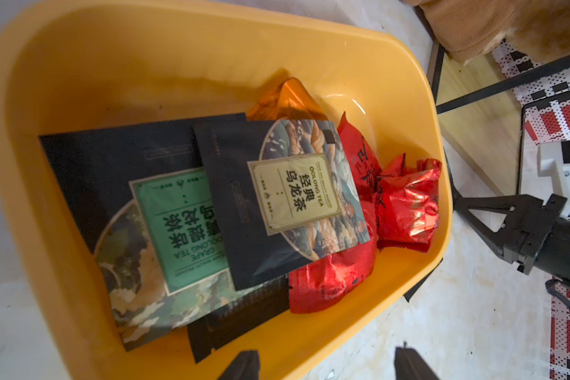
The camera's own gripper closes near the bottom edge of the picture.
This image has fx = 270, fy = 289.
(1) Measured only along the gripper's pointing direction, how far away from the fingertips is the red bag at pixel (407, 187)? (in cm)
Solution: 12.5
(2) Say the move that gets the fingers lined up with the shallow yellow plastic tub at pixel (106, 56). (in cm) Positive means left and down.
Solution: [9.6, -9.2]
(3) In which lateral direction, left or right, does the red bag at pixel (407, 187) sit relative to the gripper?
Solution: right
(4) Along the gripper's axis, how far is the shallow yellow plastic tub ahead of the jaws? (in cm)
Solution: 7.0
